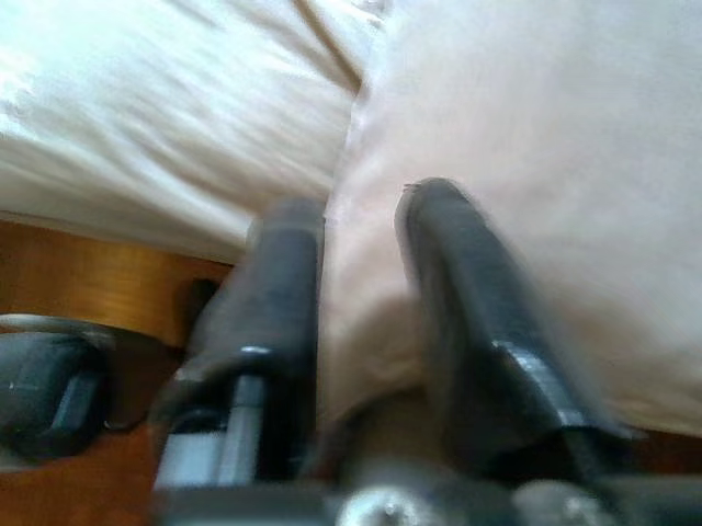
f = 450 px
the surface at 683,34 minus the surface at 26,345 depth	-20.5 cm
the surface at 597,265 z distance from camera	12.8 cm
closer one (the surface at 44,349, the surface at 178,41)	The surface at 178,41
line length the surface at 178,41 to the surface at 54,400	27.3 cm
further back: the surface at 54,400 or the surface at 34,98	The surface at 54,400
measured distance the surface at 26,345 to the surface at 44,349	1.2 cm
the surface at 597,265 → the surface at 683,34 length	7.2 cm
